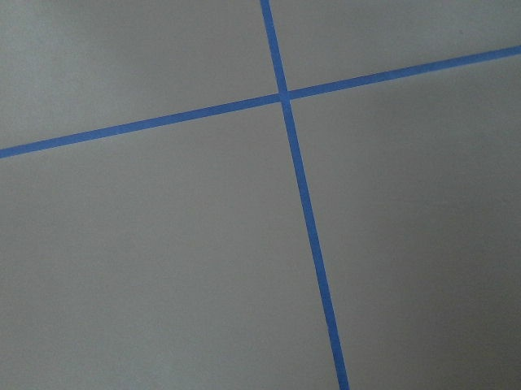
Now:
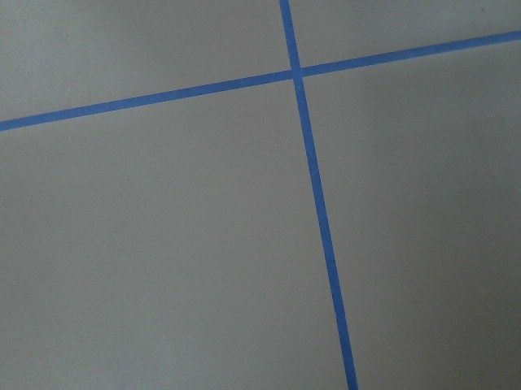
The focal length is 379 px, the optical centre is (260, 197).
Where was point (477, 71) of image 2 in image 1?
[458, 89]
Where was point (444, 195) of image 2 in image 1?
[429, 210]
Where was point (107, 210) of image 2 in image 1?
[105, 231]
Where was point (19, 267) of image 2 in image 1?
[21, 289]
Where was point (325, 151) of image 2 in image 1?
[313, 170]
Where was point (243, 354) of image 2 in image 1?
[239, 370]
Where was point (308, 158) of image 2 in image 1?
[298, 177]
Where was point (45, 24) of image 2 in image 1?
[44, 56]
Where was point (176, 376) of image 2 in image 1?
out of view
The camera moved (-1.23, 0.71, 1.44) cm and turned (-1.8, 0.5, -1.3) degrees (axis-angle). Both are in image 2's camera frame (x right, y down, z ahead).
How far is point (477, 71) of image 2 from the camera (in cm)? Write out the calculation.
Same point in image 1: (458, 89)
Lens distortion: small
Corrected for the turn = (458, 89) rotated by (1.8, -0.5, 1.3) degrees = (458, 81)
Disparity in x = 458 - 477 = -19 px
Pixels from centre = 458 - 260 = 198 px
Depth = (focal length · move right - pixels from centre · move ahead) / disparity = (379 · (-1.23) - 198 · 1.44) / (-19) = (-466.17 - 285.12) / (-19) = -751.29 / (-19) = 39.5 cm
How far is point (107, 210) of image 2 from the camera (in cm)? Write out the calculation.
Same point in image 1: (105, 231)
Lens distortion: small
Corrected for the turn = (105, 231) rotated by (1.8, -0.5, 1.3) degrees = (101, 216)
Disparity in x = 101 - 107 = -6 px, too small to triangulate
Depth ≈ 39.3 cm
